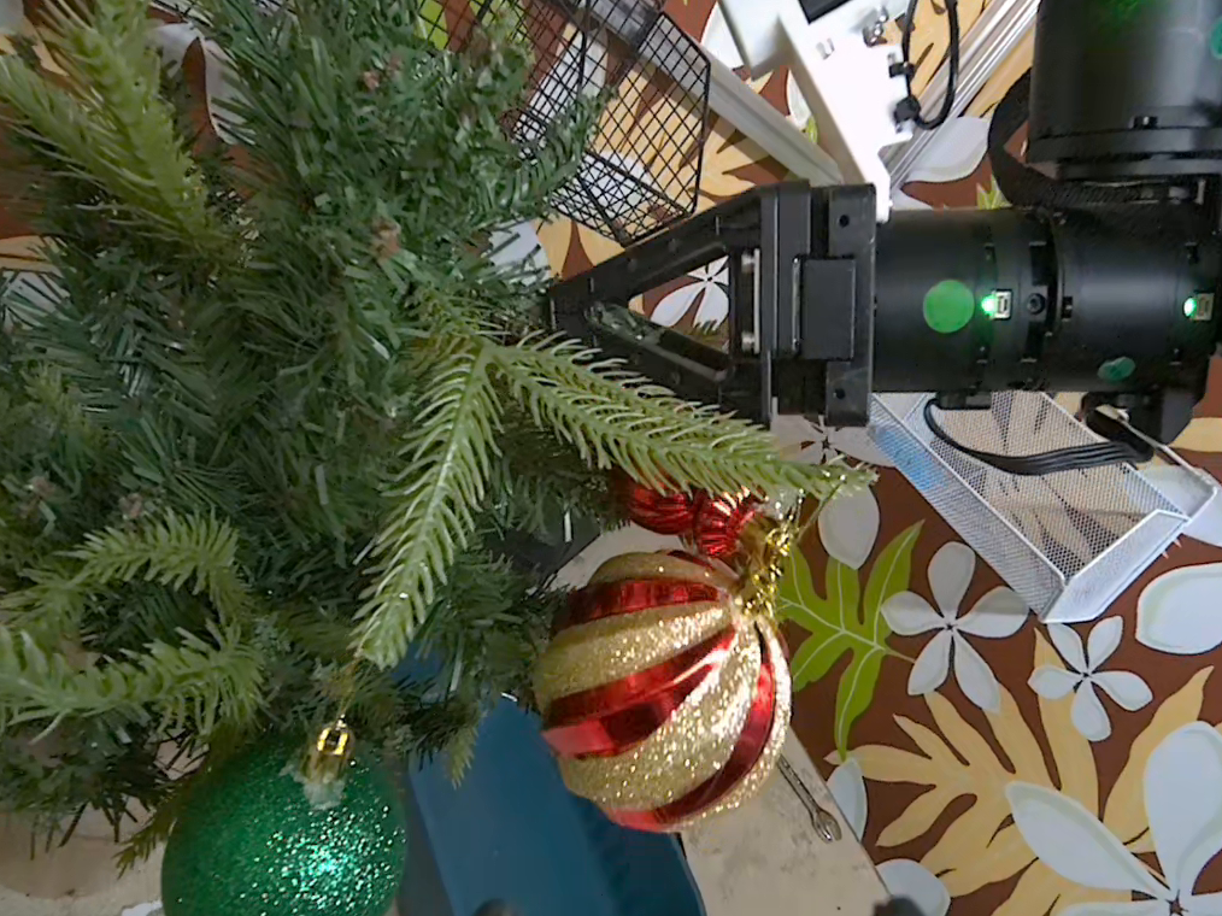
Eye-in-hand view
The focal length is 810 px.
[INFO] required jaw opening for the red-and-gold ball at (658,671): 7.5 centimeters
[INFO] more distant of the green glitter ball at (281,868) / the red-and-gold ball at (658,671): the red-and-gold ball
